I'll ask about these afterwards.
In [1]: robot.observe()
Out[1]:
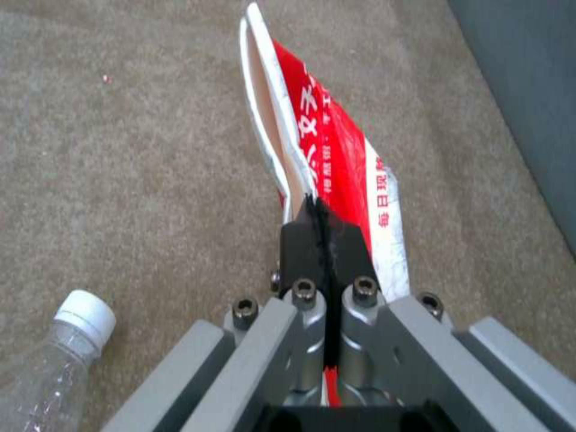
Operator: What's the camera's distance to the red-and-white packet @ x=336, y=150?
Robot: 5.9 in.
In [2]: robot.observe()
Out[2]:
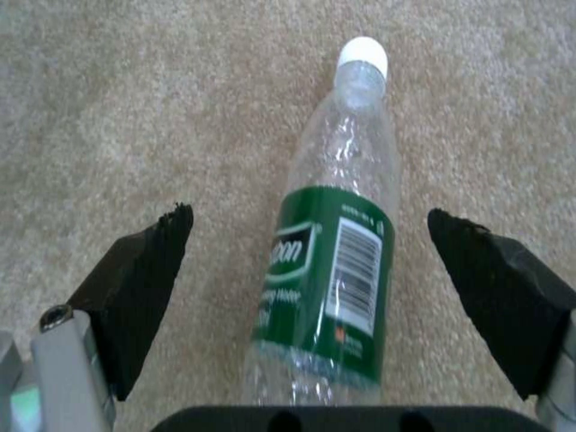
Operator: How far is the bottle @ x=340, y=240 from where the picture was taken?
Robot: 4.6 in.
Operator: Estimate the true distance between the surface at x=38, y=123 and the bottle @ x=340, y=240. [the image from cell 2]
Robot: 8.7 in.
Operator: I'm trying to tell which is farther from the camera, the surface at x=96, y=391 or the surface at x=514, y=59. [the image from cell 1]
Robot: The surface at x=514, y=59.
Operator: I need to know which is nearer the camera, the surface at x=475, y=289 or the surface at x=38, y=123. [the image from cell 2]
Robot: The surface at x=475, y=289.
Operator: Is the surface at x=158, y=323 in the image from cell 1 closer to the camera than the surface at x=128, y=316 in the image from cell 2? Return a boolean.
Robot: False
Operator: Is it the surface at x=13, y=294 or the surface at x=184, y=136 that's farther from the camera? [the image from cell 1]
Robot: The surface at x=184, y=136.
